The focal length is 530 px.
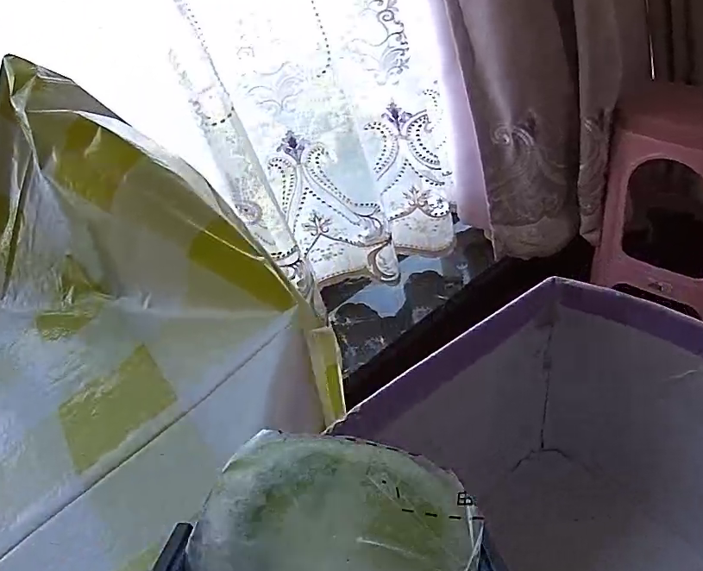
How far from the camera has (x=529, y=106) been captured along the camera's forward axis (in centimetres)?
89.5

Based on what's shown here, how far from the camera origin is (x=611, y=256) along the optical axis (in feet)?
3.465

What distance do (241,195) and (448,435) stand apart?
2.310 ft

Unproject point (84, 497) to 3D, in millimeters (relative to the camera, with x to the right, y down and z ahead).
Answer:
(-108, 81, 182)

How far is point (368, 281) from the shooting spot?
1187mm

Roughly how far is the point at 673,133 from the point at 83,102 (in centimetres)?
92.3

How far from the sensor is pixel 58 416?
0.227 m

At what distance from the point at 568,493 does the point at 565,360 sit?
2.99 inches

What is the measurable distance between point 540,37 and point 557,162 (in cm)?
26.1

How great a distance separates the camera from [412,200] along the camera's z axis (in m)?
1.117

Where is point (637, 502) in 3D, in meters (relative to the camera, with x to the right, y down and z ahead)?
(0.148, 0.102, 0.225)

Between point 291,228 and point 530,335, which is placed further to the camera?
point 291,228

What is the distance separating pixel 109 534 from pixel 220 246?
13.3 cm

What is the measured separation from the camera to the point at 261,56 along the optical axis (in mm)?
825

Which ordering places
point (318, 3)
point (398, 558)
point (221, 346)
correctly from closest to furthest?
point (398, 558)
point (221, 346)
point (318, 3)

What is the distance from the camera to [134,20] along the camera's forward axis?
0.668m

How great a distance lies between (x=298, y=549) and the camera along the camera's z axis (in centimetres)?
9.3

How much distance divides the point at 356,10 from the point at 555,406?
80.7 cm

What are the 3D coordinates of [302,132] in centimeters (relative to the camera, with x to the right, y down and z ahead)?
(-8.7, -28.6, 95.5)

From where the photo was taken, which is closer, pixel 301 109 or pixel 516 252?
pixel 301 109

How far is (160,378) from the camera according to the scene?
0.734 ft

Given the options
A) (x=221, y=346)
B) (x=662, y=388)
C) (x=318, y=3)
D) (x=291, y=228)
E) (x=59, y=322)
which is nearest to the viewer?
(x=662, y=388)

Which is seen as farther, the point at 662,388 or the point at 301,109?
the point at 301,109
